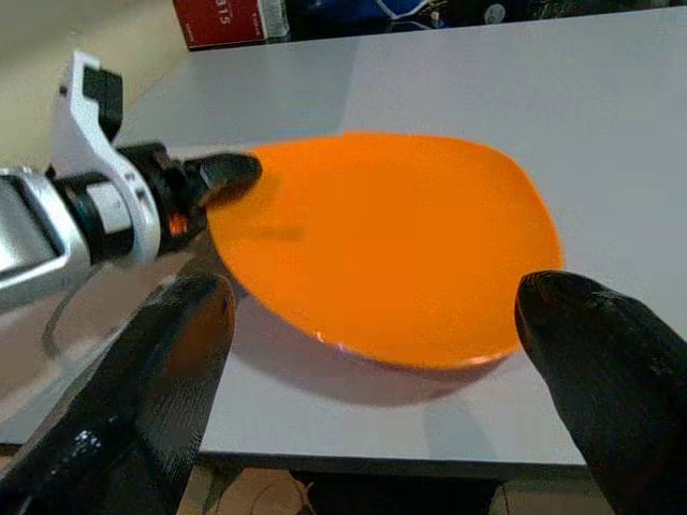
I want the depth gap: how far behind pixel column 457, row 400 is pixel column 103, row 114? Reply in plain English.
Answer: Close to 3.2 centimeters.
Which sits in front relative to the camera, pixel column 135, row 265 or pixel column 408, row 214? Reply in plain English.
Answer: Going with pixel column 135, row 265.
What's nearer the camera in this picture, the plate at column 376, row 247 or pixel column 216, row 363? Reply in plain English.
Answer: That would be pixel column 216, row 363.
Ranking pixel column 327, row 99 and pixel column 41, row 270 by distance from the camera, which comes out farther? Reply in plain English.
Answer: That would be pixel column 327, row 99.
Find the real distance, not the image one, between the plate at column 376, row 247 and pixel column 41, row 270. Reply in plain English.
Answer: Approximately 17.2 centimeters.
